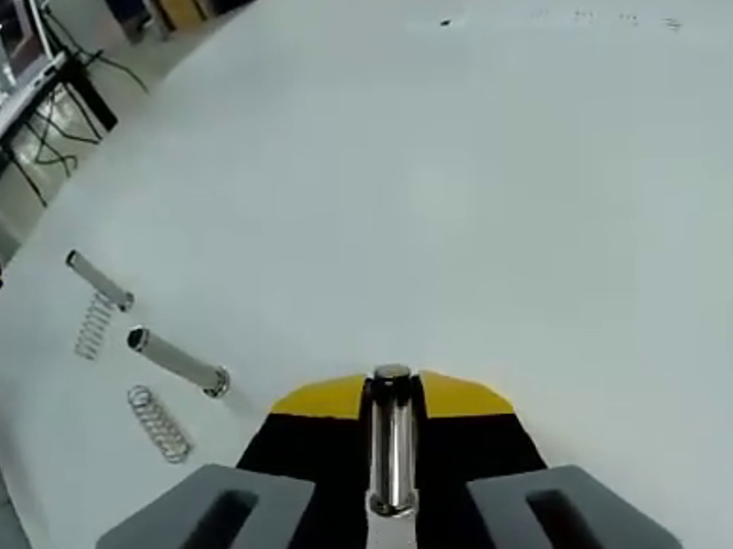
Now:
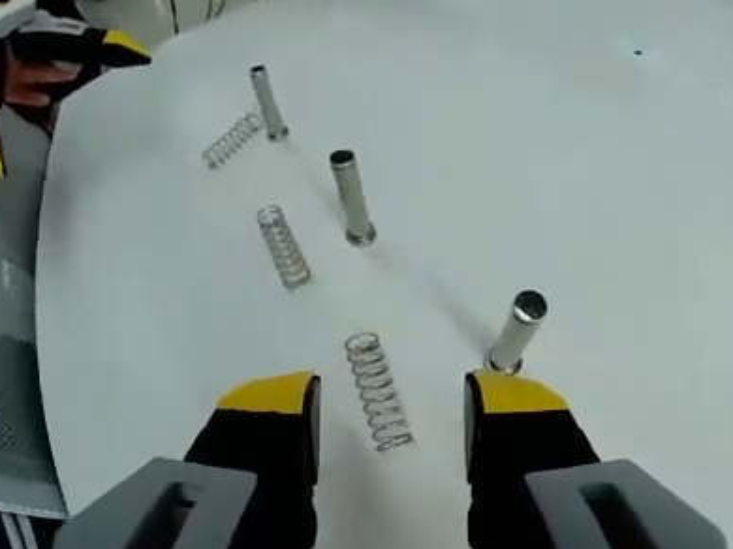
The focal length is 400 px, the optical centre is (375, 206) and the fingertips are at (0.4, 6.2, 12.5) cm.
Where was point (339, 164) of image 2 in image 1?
[137, 345]
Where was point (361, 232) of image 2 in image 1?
[212, 385]
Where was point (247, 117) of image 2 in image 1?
[96, 297]
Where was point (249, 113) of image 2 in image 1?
[95, 293]
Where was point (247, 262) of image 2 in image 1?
[134, 448]
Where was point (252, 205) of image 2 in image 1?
[124, 390]
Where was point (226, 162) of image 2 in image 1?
[97, 349]
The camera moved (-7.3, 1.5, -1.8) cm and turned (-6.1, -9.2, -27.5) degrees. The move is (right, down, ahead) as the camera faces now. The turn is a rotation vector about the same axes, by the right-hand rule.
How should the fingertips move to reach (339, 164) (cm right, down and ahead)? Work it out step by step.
Match in image 1: (137, 345)
Lens distortion: too large to triangulate
Depth by eye ≈ 17.5 cm
Right of the camera = (x − centre x) × depth ÷ focal length = (339 − 375) × 17.5 ÷ 400 = -1.6 cm
Down from the camera = (y − centre y) × depth ÷ focal length = (164 − 206) × 17.5 ÷ 400 = -1.8 cm
Offset = (right, down, depth) − fingertips = (-1.6, -1.8, 17.5) − (0.4, 6.2, 12.5) = (-2.0, -8.0, 5.0) cm
Between the fingers? no
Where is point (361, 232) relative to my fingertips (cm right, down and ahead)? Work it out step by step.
Match in image 1: (212, 385)
Lens distortion: too large to triangulate
Depth by eye ≈ 20.8 cm
Right of the camera = (x − centre x) × depth ÷ focal length = (361 − 375) × 20.8 ÷ 400 = -0.7 cm
Down from the camera = (y − centre y) × depth ÷ focal length = (232 − 206) × 20.8 ÷ 400 = 1.4 cm
Offset = (right, down, depth) − fingertips = (-0.7, 1.4, 20.8) − (0.4, 6.2, 12.5) = (-1.1, -4.8, 8.3) cm
Between the fingers? no
